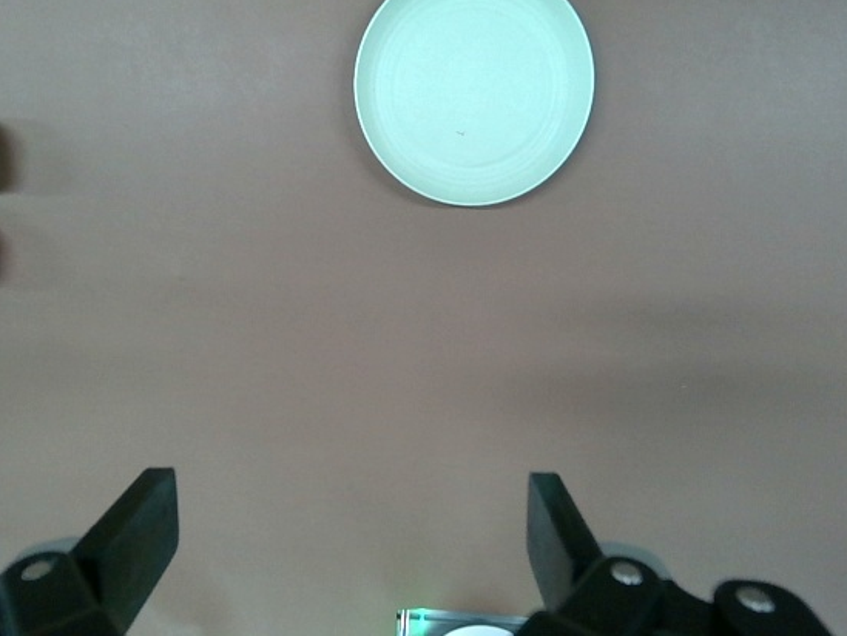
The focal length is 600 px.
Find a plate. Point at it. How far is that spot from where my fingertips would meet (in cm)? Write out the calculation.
Where the fingertips would meet: pixel (358, 485), depth ≈ 16.4 cm
Plate: pixel (474, 84), depth ≈ 58.1 cm
Ahead = object depth - fingertip depth = 58.1 - 16.4 = 41.7 cm
Right of the fingertips ≈ 8.6 cm
Down from the fingertips ≈ -23.9 cm
Total distance = √(ahead² + right² + down²) = √(41.7² + 8.6² + (-23.9)²) = 48.8 cm
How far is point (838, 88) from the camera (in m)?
0.568
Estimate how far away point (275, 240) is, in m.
0.628
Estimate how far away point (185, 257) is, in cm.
63.7
